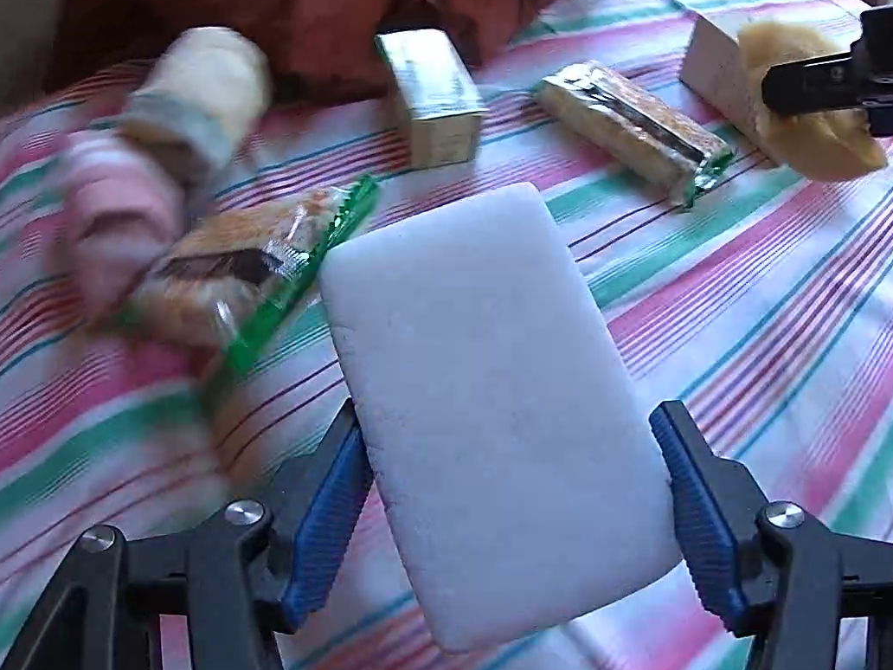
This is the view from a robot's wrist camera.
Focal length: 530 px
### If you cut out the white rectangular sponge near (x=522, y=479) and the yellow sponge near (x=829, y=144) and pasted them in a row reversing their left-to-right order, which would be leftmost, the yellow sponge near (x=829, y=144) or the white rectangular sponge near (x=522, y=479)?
the yellow sponge

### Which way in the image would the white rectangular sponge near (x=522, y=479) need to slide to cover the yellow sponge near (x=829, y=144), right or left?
right

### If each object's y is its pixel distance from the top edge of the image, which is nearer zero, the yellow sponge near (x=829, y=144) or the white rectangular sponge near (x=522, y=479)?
the yellow sponge

